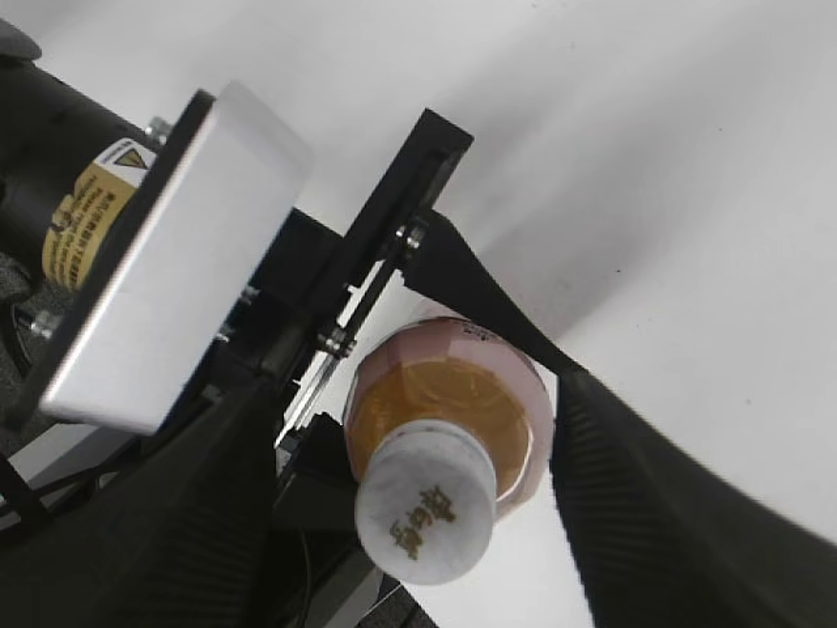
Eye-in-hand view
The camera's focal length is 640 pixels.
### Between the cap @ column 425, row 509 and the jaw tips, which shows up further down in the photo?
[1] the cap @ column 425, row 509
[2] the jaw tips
[1] the cap @ column 425, row 509

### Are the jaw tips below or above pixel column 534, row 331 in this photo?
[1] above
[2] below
[2] below

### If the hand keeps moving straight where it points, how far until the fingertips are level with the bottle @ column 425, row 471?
0.6 cm

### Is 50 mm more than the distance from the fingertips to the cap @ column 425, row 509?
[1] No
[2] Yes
[2] Yes

